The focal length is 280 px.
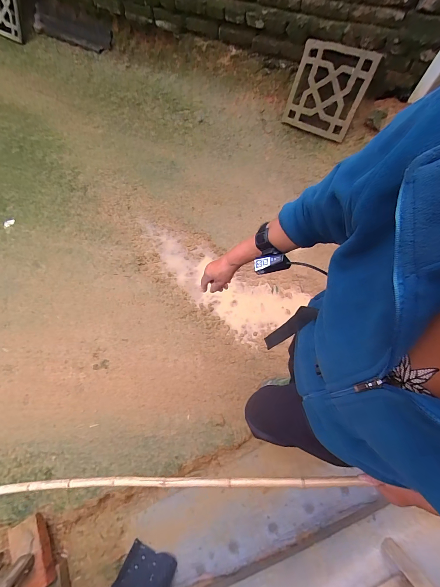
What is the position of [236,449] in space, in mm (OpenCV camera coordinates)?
(68, 664, 1185)

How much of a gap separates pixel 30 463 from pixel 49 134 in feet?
5.96

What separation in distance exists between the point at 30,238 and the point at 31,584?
1507 mm

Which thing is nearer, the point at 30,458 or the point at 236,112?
the point at 30,458

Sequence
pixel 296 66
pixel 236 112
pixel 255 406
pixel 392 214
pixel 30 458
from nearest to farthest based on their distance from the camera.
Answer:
pixel 392 214 → pixel 255 406 → pixel 30 458 → pixel 296 66 → pixel 236 112

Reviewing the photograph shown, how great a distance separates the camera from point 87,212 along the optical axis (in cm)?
159.7

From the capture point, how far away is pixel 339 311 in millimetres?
309

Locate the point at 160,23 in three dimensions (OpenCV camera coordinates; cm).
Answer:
(-32.0, -144.8, 149.7)

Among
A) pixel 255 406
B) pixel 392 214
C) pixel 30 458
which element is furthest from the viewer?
pixel 30 458

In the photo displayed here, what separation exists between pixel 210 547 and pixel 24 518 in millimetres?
745

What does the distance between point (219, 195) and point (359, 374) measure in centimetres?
146.7

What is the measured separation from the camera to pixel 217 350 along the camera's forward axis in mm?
1355

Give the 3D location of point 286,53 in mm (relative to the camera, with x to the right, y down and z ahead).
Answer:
(324, -1175, 1366)

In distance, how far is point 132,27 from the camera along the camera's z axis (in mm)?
1538

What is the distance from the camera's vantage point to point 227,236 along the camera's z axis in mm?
1521

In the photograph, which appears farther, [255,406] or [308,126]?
[308,126]

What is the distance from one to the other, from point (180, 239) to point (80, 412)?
980 mm

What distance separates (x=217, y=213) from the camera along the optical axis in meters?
1.56

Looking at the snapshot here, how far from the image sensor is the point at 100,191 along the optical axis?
1.66m

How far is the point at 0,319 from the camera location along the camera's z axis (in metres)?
1.41

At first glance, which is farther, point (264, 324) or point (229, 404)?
point (264, 324)

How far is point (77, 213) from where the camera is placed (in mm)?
1594

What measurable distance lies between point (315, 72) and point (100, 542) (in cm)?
224.6
